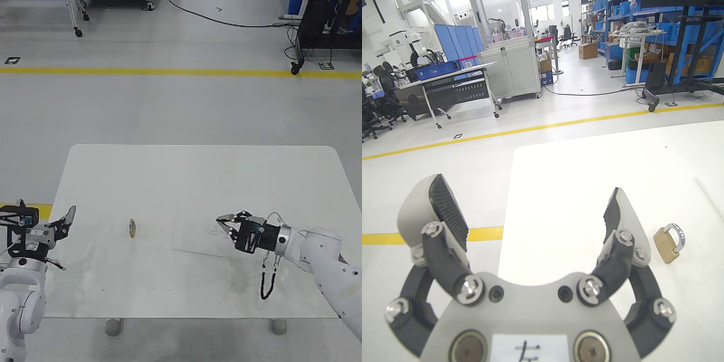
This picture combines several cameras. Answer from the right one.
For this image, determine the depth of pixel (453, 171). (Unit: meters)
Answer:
1.759 m or so.
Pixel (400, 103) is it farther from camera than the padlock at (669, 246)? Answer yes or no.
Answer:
yes
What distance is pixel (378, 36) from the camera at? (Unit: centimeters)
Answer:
427.8 cm.
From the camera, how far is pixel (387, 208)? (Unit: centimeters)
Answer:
It's 148.9 cm away.
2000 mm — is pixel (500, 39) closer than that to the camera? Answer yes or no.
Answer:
no
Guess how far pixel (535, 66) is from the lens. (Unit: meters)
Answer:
Somewhere near 2.708 m.
